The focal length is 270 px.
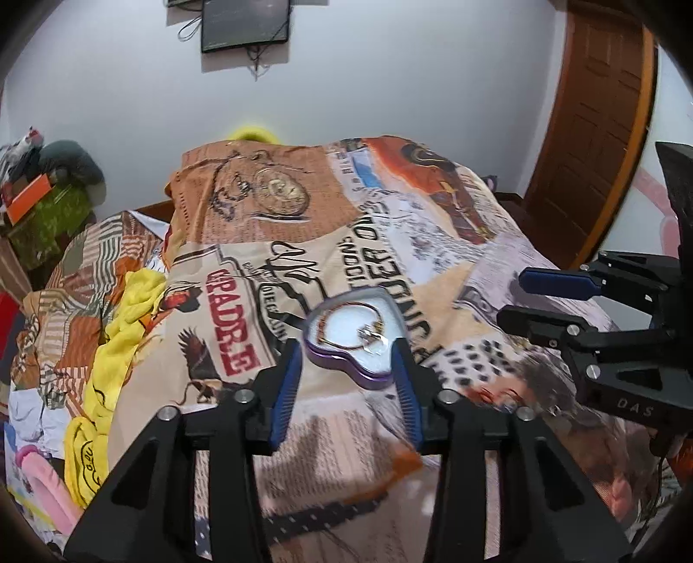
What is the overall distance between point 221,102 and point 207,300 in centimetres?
118.9

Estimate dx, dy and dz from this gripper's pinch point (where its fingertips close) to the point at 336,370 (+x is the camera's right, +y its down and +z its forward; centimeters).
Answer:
(-1.0, 5.4, 11.6)

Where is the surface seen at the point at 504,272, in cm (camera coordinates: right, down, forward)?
(21.8, -0.9, 32.4)

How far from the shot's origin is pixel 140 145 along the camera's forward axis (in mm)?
920

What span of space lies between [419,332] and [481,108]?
1.738m

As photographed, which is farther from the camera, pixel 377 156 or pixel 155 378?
pixel 377 156

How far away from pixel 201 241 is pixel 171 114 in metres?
1.053

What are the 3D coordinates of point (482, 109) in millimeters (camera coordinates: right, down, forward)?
(877, -1100, 1301)

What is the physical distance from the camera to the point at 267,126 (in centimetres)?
112.4

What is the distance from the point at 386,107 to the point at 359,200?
3.293 feet

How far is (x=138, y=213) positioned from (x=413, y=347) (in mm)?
873

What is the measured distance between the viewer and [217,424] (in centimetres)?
6.3

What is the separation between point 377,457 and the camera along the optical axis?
181 millimetres

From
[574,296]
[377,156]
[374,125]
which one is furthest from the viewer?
[374,125]

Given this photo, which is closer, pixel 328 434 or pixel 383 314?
pixel 328 434

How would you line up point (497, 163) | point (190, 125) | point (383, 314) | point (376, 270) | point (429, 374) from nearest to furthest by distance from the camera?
1. point (429, 374)
2. point (383, 314)
3. point (376, 270)
4. point (190, 125)
5. point (497, 163)

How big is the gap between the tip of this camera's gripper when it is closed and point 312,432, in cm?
11.8

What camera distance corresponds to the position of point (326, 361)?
0.238 meters

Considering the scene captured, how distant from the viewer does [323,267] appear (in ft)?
1.053

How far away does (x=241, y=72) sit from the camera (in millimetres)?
884

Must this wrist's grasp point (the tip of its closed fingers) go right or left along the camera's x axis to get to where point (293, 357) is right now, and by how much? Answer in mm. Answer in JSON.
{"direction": "left", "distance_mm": 22}

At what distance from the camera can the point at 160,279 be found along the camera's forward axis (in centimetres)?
38.5

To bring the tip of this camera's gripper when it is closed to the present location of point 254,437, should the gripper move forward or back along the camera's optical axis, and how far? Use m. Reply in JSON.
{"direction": "back", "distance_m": 0.068}

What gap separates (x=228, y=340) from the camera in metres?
0.247

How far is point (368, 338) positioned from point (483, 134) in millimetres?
1824

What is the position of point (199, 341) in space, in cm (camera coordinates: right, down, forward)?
(-14.9, 6.3, 23.3)

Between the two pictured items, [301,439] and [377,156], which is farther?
[377,156]
